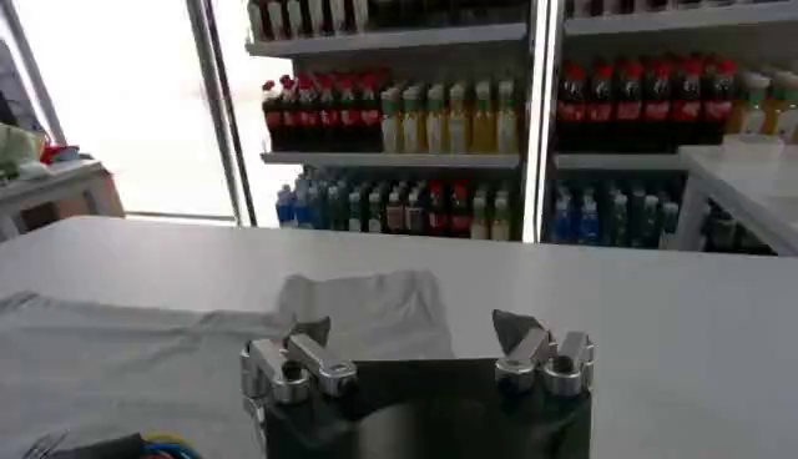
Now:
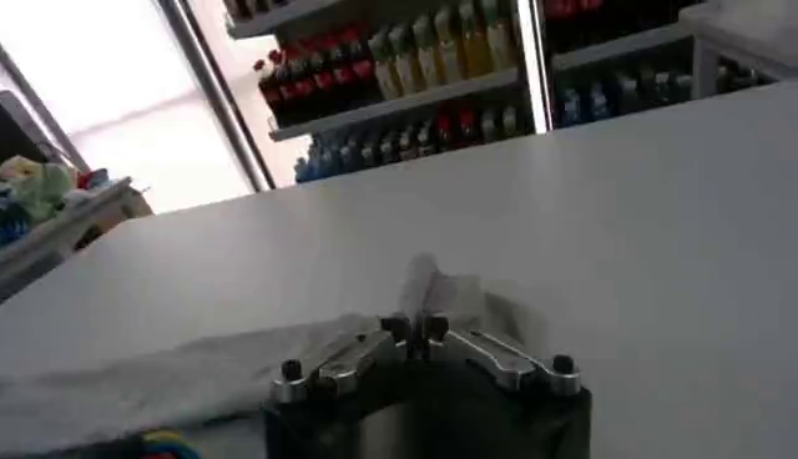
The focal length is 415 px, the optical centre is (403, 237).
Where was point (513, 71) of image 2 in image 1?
[514, 158]
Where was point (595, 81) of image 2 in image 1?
[588, 186]
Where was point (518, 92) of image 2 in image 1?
[515, 178]
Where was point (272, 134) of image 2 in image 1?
[264, 155]
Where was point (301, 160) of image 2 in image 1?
[286, 187]
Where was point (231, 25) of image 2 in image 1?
[250, 41]
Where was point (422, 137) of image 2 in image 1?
[412, 197]
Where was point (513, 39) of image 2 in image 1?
[520, 128]
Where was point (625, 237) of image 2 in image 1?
[614, 400]
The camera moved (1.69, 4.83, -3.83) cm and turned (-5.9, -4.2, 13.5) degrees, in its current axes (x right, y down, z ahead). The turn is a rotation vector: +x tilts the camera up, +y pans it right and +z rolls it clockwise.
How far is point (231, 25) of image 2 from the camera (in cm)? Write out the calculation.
In image 1: (250, 41)
Lens distortion: small
Corrected for the turn = (250, 41) rotated by (5.9, 4.2, -13.5) degrees = (230, 32)
Shift in y = 32 − 25 = 7 px, too small to triangulate
Depth ≈ 138.2 cm
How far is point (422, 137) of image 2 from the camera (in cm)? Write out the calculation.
In image 1: (412, 197)
Lens distortion: small
Corrected for the turn = (412, 197) rotated by (5.9, 4.2, -13.5) degrees = (428, 149)
Shift in y = 149 − 137 = 12 px
Pixels from centre = 149 − 237 = -88 px
Depth = (focal length × move down − pixels from centre × move ahead) / shift = (415 × 4.83 − (-88) × (-3.83)) / 12 = (2004.45 − 337.04) / 12 = 1667.41 / 12 = 139.0 cm
